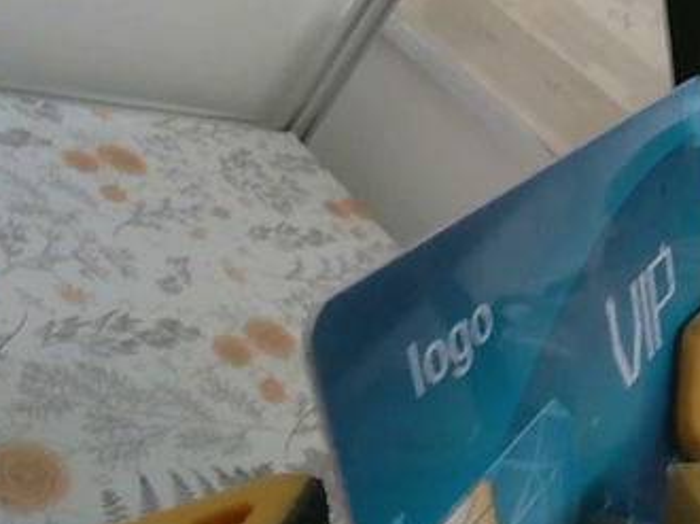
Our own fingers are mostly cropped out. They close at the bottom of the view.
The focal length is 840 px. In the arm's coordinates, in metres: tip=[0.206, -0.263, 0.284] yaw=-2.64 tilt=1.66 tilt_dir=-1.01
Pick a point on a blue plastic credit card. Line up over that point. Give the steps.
Blue plastic credit card: at (516, 412)
Going straight down, the gripper lands at: (493, 510)
Offset right in the image ≈ -0.006 m (measured in the arm's xy plane; from this camera angle, the point appears right of the landing spot)
Offset up in the image ≈ -0.006 m (measured in the arm's xy plane; from this camera angle, the point appears above the landing spot)
Image right, in the arm's axes = (cos(yaw), sin(yaw)) = (cos(-2.64), sin(-2.64)) = (-0.877, -0.481)
Image up, in the arm's axes = (-sin(yaw), cos(yaw)) = (0.481, -0.877)
Move = offset right * image right + offset up * image up = -0.006 * (-0.877, -0.481) + (-0.006) * (0.481, -0.877) = (0.002, 0.008) m
Target = tip + move = (0.206, -0.263) + (0.002, 0.008) = (0.208, -0.255) m
Distance to move = sqrt(0.002^2 + 0.008^2) = 0.008 m
Lined up already (within 0.02 m)? 0.008 < 0.02, so yes
